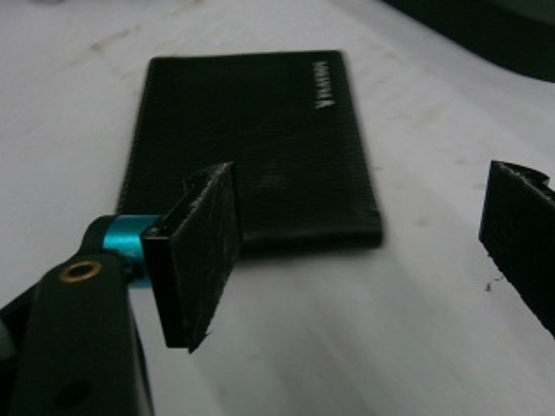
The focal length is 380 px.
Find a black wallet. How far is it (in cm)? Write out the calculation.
Position in the image: (250, 110)
Opposite edges: (130, 159), (362, 149)
Apparent size = √((362 - 130)² + (159 - 149)²) = 232 px
True size ≈ 9.7 cm
Depth = focal length × true size / apparent size = 380 × 9.7 / 232 = 15.9 cm
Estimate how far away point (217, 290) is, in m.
0.09
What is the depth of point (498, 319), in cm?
13.1
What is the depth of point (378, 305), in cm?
13.4
